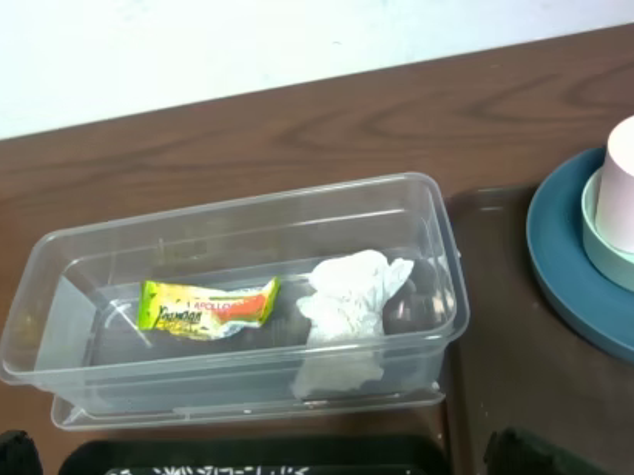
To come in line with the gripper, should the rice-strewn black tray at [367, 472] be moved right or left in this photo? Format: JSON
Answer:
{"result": "left"}
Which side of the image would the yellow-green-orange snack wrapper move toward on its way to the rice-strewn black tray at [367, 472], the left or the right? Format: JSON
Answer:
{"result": "right"}
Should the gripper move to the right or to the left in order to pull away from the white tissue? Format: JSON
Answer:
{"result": "left"}
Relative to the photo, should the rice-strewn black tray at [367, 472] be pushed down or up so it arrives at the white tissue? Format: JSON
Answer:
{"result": "up"}
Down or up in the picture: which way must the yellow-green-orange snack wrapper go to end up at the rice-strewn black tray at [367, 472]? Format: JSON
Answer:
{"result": "down"}
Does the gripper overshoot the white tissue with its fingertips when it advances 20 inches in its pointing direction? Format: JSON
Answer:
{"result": true}
